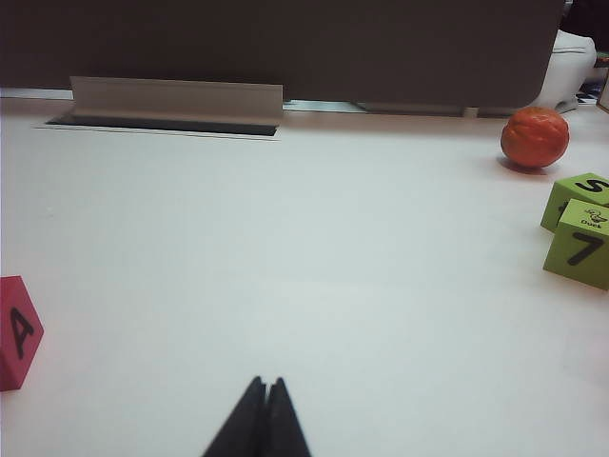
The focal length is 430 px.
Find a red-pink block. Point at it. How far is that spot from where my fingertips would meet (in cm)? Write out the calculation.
Where the fingertips would meet: pixel (269, 395), depth ≈ 9.6 cm
Red-pink block: pixel (22, 330), depth ≈ 27.5 cm
Ahead = object depth - fingertip depth = 27.5 - 9.6 = 17.9 cm
Right of the fingertips ≈ -17.3 cm
Down from the fingertips ≈ 2.8 cm
Total distance = sqrt(ahead^2 + right^2 + down^2) = sqrt(17.9^2 + (-17.3)^2 + 2.8^2) = 25.1 cm
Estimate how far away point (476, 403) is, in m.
0.264
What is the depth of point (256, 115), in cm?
74.0
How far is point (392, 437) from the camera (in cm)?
24.4
